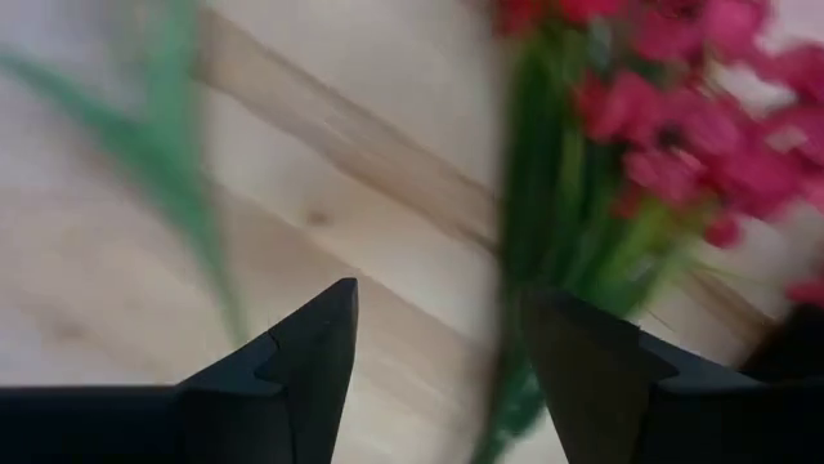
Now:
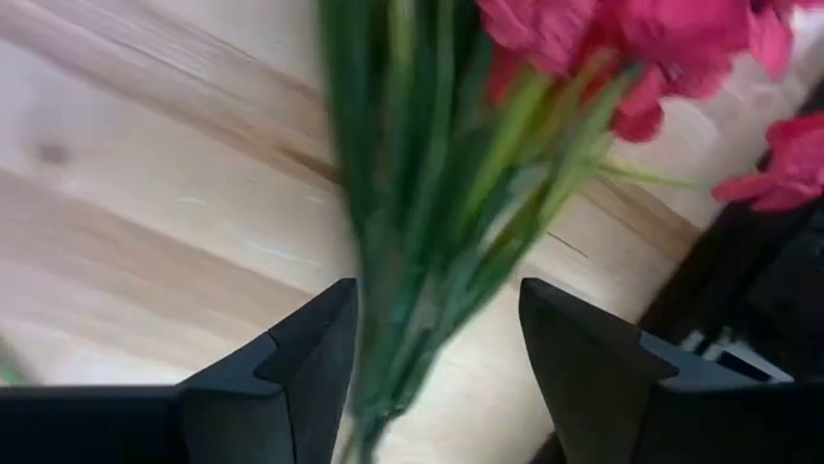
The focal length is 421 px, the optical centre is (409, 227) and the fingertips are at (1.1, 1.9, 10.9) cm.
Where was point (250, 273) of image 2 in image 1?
[428, 317]
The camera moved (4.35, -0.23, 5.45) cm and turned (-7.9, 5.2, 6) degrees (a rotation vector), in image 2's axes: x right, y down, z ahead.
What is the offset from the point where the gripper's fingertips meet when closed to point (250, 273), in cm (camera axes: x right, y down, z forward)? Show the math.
In image 1: (428, 317)
Lens distortion: small
With the camera's turn undone = (428, 317) rotated by (7.9, -5.2, -6) degrees = (396, 257)
Parallax in x = 396 − 250 = 146 px
Pixels from centre = 396 − 409 = -13 px
Depth = (focal length × move right − pixels from centre × move ahead) ÷ parallax = (421 × 4.35 − (-13) × 5.45) ÷ 146 = (1831.35 − (-70.85)) ÷ 146 = 1902.2 ÷ 146 = 13.0 cm
Right of the camera = (x − centre x) × depth ÷ focal length = (250 − 409) × 13.0 ÷ 421 = -4.9 cm
Down from the camera = (y − centre y) × depth ÷ focal length = (273 − 227) × 13.0 ÷ 421 = 1.4 cm
Offset = (right, down, depth) − fingertips = (-4.9, 1.4, 13.0) − (1.1, 1.9, 10.9) = (-6.0, -0.5, 2.1) cm
Is that point where the fingertips would close? no
